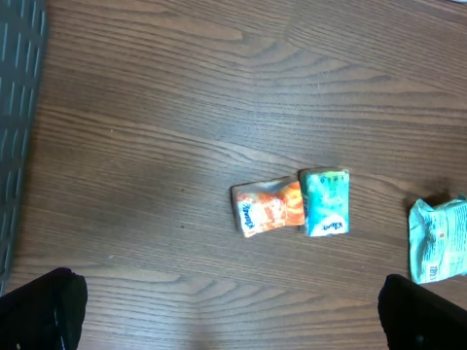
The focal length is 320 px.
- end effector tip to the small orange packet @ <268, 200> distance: 0.250 m.
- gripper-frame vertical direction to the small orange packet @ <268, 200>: Down.
